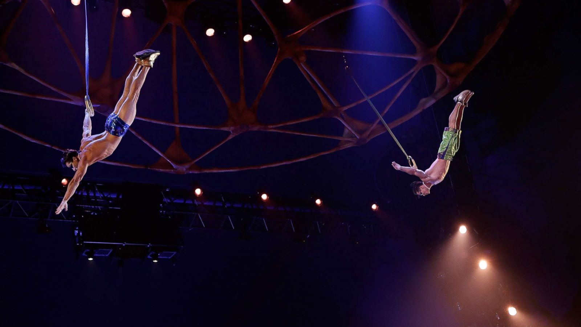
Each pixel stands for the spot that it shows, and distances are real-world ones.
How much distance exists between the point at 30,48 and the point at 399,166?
841 centimetres

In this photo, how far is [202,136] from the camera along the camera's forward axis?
12984 mm

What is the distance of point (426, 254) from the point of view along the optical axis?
50.9ft

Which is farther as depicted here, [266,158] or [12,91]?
[266,158]

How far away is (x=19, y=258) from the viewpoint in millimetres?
11320

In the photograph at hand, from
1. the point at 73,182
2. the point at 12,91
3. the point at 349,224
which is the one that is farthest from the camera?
the point at 349,224

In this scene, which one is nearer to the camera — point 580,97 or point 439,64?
point 439,64

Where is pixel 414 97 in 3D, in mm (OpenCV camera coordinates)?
(2912, -1548, 11820)

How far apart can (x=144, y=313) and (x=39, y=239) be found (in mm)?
2974

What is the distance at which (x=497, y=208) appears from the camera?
44.3ft

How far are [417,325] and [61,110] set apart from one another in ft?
37.1

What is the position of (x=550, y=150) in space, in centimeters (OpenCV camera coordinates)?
(619, -30, 1198)

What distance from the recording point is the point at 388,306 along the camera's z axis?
14844mm

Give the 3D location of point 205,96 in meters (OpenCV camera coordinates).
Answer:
(-2.14, -1.70, 12.68)

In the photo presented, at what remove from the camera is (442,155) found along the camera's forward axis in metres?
7.82

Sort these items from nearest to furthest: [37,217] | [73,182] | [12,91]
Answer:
[73,182]
[12,91]
[37,217]

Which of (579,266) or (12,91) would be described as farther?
(579,266)

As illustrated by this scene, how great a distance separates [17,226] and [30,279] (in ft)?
4.13

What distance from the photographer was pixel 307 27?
887 cm

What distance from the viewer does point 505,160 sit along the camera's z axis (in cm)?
1304

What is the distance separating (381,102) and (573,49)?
4.83 metres

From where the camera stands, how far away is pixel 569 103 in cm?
1138

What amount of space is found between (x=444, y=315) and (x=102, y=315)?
9.70m
